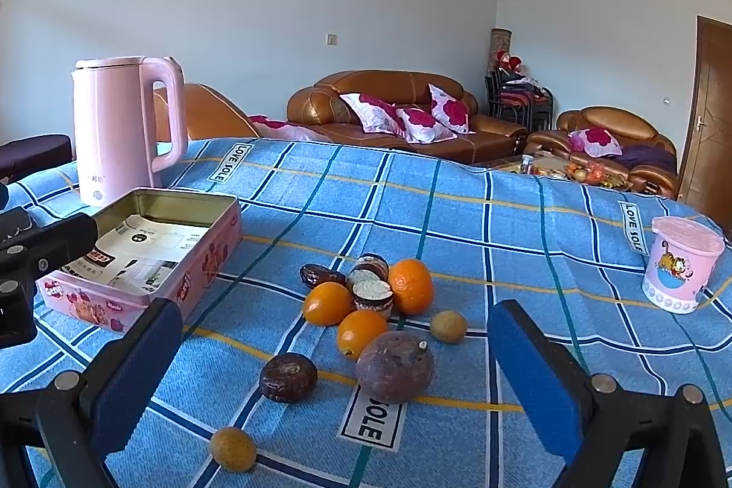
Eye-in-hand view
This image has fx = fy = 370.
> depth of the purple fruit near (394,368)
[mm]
Around 198 mm.
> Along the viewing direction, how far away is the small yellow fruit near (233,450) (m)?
It's 0.156 m away.
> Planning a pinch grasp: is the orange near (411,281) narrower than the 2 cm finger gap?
no
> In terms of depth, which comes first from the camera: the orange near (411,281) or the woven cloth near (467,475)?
That's the woven cloth.
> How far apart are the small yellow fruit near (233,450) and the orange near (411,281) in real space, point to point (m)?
The distance is about 0.185 m.
